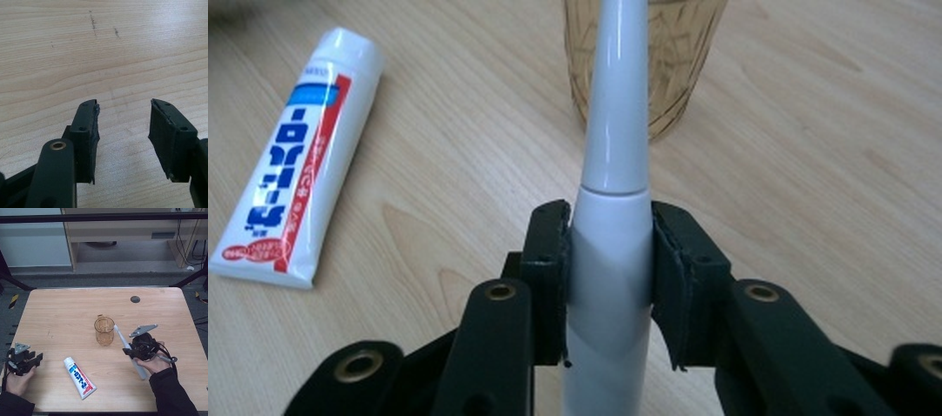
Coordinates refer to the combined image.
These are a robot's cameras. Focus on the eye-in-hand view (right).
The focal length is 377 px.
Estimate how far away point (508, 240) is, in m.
0.209
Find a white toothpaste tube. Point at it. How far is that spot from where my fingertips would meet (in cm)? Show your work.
Where the fingertips would meet: pixel (603, 237), depth ≈ 11.2 cm
White toothpaste tube: pixel (288, 200), depth ≈ 19.8 cm
Forward = object depth - fingertip depth = 19.8 - 11.2 = 8.6 cm
Right of the fingertips ≈ -16.1 cm
Down from the fingertips ≈ -1.3 cm
Straight-line distance = √(forward² + right² + down²) = √(8.6² + (-16.1)² + (-1.3)²) = 18.3 cm
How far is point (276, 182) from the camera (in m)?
0.201
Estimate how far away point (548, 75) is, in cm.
25.5
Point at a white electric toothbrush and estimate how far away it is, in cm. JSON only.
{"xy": [610, 200], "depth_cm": 8.6}
